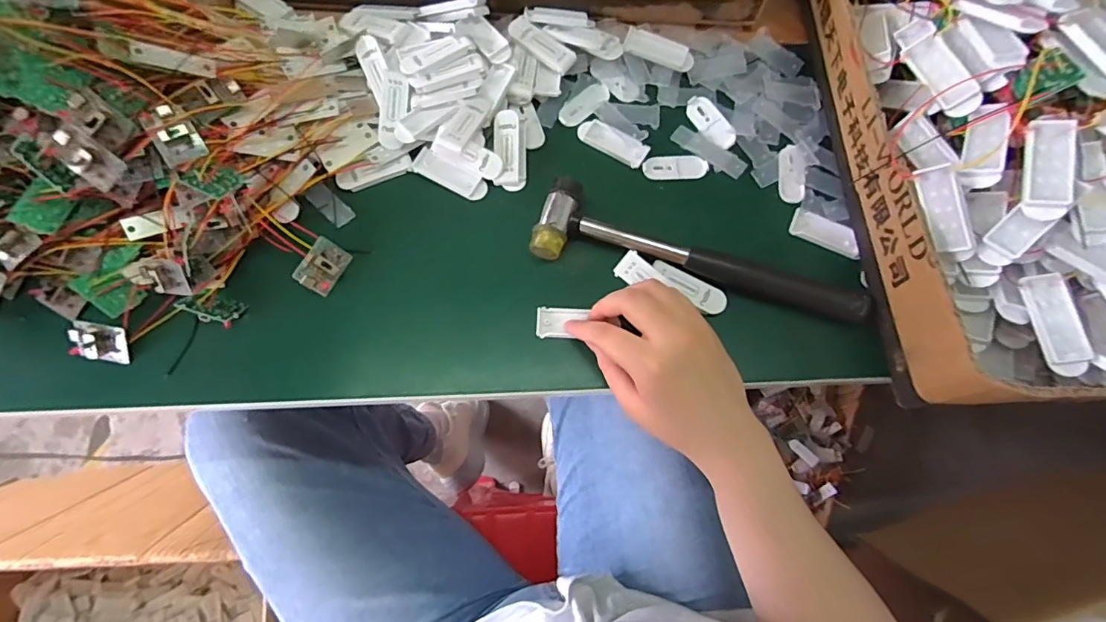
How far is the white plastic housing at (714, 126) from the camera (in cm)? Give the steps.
Edge pixels: (690, 98), (730, 147)
Physical size parallel to the image plane ~ 5.1 cm
Size in pixels = sqrt((730 - 690)**2 + (147 - 98)**2) = 63 px
Focal length ~ 510 px
Depth = focal length * physical size / size in pixels = 510 * 5.1 / 63 = 41.3 cm
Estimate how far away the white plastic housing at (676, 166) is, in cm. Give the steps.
Edge pixels: (642, 169), (709, 166)
Physical size parallel to the image plane ~ 5.3 cm
Size in pixels = sqrt((709 - 642)**2 + (169 - 166)**2) = 67 px
Depth = focal length * physical size / size in pixels = 510 * 5.3 / 67 = 40.3 cm
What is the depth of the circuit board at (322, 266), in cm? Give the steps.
Edge pixels: (337, 245), (307, 288)
Physical size parallel to the image plane ~ 3.8 cm
Size in pixels = sqrt((337 - 307)**2 + (288 - 245)**2) = 52 px
Depth = focal length * physical size / size in pixels = 510 * 3.8 / 52 = 37.3 cm
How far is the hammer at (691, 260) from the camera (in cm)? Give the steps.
Edge pixels: (545, 197), (863, 323)
Physical size parallel to the image plane ~ 24.6 cm
Size in pixels = sqrt((863 - 545)**2 + (323 - 197)**2) = 342 px
Depth = focal length * physical size / size in pixels = 510 * 24.6 / 342 = 36.7 cm
